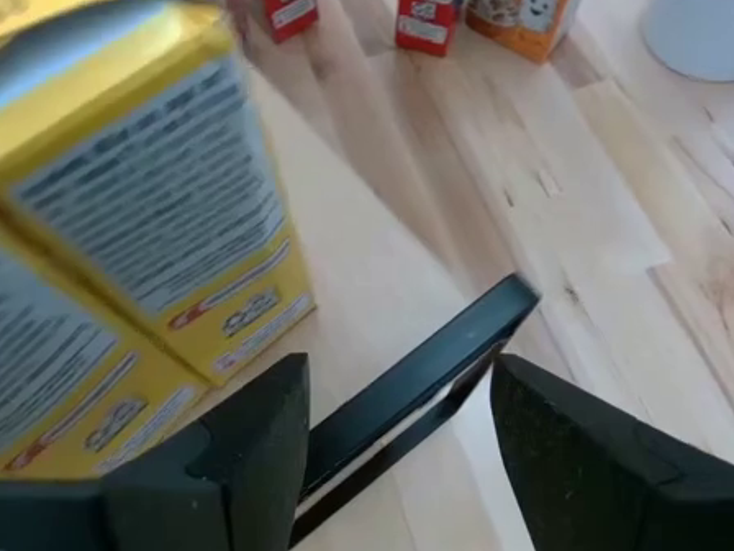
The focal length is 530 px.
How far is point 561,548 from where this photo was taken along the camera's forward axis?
0.077 metres

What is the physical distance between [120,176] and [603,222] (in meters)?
0.351

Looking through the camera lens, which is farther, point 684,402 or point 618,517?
point 684,402

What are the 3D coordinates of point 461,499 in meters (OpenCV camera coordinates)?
(0.052, 0.125, 0.295)

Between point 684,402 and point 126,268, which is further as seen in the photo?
point 684,402

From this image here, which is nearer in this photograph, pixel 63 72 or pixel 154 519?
pixel 154 519

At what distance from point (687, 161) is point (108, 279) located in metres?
0.410

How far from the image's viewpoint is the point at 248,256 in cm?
11.5

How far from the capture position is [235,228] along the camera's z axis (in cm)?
10.3

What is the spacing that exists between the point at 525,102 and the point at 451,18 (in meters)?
0.082

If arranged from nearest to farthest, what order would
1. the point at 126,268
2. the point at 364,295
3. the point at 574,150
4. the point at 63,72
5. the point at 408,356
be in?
the point at 63,72, the point at 126,268, the point at 408,356, the point at 364,295, the point at 574,150

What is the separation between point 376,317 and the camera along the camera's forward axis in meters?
0.178

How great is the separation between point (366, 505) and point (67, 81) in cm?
28.0

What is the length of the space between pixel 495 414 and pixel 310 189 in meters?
0.121

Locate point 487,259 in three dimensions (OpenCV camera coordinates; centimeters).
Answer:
(7.9, -1.0, 35.4)

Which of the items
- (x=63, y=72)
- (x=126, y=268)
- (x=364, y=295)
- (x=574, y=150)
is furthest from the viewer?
(x=574, y=150)

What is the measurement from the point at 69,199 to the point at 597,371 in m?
0.317

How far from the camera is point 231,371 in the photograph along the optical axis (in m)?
0.164

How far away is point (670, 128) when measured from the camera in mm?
397

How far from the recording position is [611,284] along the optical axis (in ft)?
1.138

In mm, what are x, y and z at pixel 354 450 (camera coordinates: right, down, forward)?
(-3, 43, 129)

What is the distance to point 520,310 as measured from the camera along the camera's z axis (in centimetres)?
14.5

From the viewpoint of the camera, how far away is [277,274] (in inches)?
5.21
